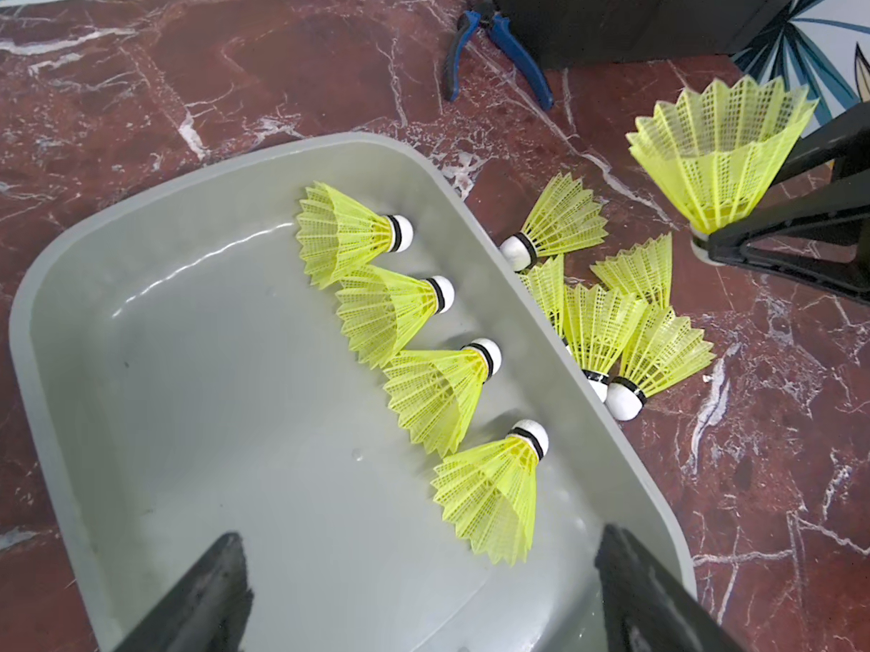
Q1. To push the neon yellow-green shuttlecock at column 712, row 144 aside, should the gripper travel along the right or left part of the frame?
A1. right

Q2. Were the neon yellow-green shuttlecock at column 712, row 144 and the neon yellow shuttlecock at column 436, row 382 swapped, would the camera then see the neon yellow shuttlecock at column 436, row 382 to the right or left of the neon yellow-green shuttlecock at column 712, row 144?
A2. right

Q3. Plotting raw top-origin pixel (x, y) centers on a standard y-up chart, which point sits nearer the chart's top, the neon yellow-green shuttlecock at column 712, row 144 or the neon yellow shuttlecock at column 436, row 382?
A3. the neon yellow shuttlecock

